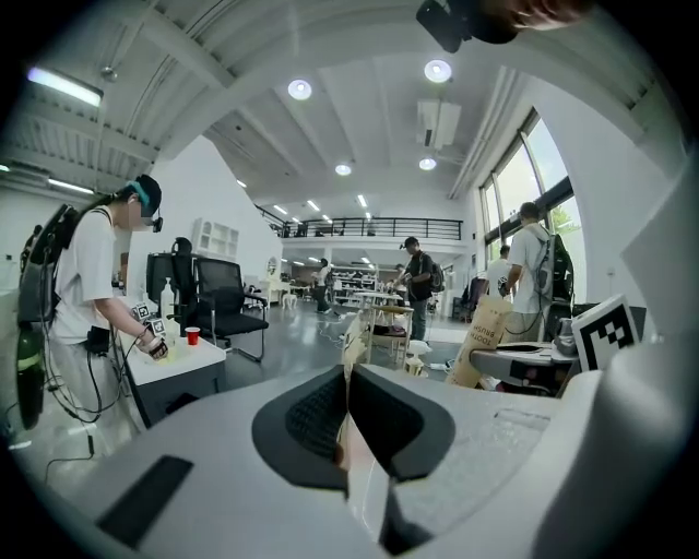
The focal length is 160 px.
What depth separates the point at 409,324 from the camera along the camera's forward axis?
1.44m

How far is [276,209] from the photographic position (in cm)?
742.1

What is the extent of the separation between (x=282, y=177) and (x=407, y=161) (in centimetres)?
533.7

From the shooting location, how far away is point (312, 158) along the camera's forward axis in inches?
222.57

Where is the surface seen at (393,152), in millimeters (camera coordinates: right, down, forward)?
(1555, -4413, 4743)

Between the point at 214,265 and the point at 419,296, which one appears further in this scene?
the point at 419,296

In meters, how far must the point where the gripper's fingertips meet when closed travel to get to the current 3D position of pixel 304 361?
1.81

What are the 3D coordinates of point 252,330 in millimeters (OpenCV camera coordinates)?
(-807, 424, 1248)

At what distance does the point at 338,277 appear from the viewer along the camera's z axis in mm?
6133

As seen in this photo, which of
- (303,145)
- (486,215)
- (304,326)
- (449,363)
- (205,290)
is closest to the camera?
(205,290)

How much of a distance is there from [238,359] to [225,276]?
859 millimetres

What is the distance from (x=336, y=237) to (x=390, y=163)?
11.454 ft

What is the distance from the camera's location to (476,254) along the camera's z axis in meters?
4.16

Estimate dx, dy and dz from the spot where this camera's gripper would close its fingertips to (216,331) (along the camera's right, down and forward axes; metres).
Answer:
(-0.969, 0.322, 0.878)

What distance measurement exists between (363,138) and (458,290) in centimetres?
605.8

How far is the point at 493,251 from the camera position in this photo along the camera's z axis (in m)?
3.88

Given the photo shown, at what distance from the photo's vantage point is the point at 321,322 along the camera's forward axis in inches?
134.50

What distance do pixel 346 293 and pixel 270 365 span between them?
4622 millimetres

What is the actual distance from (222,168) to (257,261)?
2.43 m

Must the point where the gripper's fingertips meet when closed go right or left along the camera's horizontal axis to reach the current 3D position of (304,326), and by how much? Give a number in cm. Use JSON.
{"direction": "left", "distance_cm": 84.4}

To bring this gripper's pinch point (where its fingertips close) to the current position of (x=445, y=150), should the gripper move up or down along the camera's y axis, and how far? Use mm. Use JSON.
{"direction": "up", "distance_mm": 4101}

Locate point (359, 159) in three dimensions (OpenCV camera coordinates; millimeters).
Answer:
(433, -4610, 5489)

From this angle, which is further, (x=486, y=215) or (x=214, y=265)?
(x=486, y=215)

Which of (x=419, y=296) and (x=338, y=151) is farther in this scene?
(x=338, y=151)

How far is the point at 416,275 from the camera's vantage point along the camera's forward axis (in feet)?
6.49

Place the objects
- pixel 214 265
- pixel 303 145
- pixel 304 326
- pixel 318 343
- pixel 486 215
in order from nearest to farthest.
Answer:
pixel 214 265 < pixel 318 343 < pixel 304 326 < pixel 486 215 < pixel 303 145

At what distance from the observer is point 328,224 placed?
6784 mm
